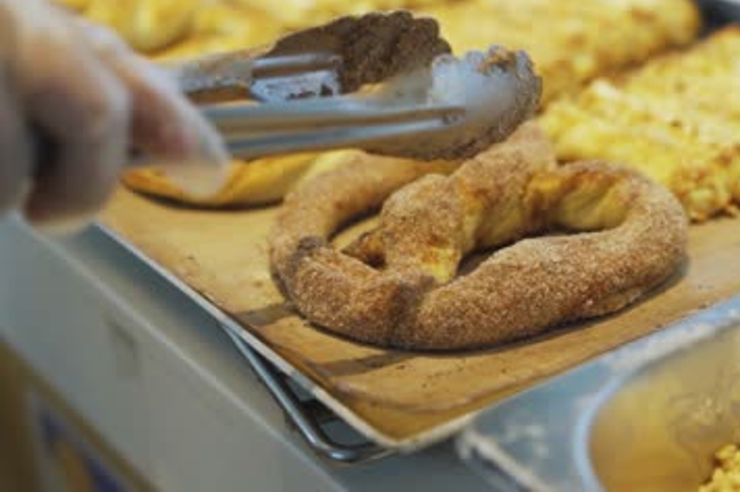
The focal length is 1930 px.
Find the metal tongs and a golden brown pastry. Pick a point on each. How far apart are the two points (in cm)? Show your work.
Metal tongs: at (362, 90), depth ≈ 67.4 cm
Golden brown pastry: at (462, 225), depth ≈ 74.5 cm
Offset in the image plane ≈ 5.8 cm
Depth offset = 74.5 − 67.4 = 7.1 cm
Total distance = √(offset in the image plane² + depth offset²) = √(5.8² + 7.1²) = 9.2 cm
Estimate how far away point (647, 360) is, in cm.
62.0
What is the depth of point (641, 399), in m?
0.62
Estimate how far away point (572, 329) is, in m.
0.71
